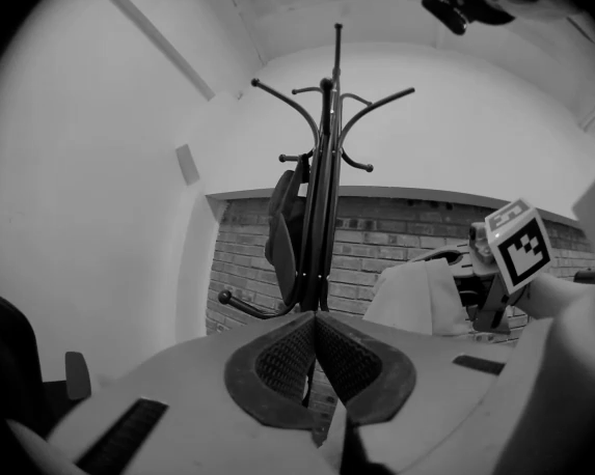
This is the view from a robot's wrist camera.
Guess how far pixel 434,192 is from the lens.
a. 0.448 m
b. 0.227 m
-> a.
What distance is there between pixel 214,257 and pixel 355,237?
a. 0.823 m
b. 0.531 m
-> a.
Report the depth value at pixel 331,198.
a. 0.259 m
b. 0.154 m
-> a.
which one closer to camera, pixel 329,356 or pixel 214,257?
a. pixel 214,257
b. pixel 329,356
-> b.
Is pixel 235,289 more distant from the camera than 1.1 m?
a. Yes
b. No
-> b.
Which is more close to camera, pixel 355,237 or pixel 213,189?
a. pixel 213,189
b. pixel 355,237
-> b.
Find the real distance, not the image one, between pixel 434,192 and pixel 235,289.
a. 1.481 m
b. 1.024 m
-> b.
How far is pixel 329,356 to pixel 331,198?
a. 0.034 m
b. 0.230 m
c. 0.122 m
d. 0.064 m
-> b.
